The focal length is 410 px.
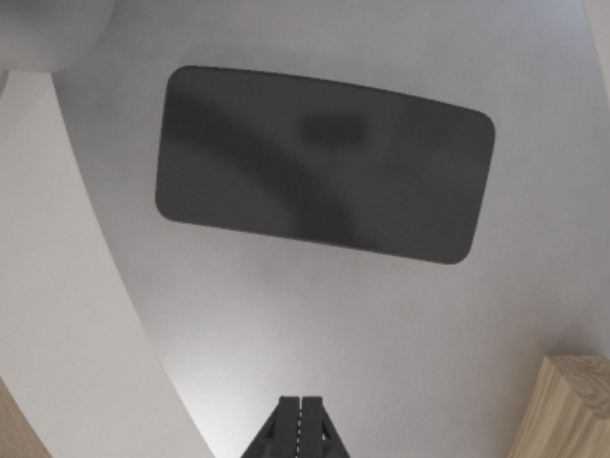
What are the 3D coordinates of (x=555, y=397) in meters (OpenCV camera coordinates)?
(0.133, 0.088, 0.179)

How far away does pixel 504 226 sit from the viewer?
0.606 feet

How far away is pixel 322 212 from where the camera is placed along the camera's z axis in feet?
0.59

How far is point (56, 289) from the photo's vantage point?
21.1cm

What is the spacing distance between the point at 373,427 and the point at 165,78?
0.21 meters

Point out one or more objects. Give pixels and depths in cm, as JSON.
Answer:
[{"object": "block", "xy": [573, 447], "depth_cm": 15.1}, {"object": "phone", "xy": [322, 162], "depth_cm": 17.6}]

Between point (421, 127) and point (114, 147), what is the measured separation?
145 millimetres

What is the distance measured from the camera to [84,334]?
0.22 m

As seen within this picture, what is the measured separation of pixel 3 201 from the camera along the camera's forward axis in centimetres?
20.1

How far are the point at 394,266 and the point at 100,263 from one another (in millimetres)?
154

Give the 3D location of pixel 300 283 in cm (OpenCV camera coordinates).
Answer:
(-0.2, 2.6, 19.8)

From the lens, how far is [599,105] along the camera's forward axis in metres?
0.17

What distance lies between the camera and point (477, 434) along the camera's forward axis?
0.21m

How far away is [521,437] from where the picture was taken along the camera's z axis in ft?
0.68
